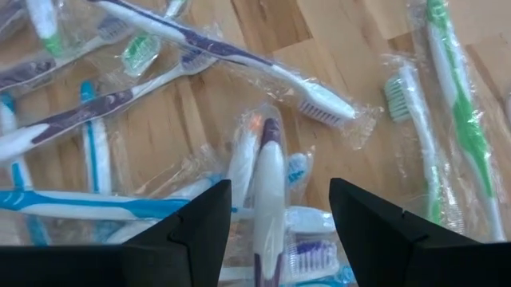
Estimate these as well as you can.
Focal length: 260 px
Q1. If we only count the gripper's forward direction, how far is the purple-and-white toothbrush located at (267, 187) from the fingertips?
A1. 15 millimeters

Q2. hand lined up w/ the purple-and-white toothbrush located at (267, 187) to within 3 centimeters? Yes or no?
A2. Yes

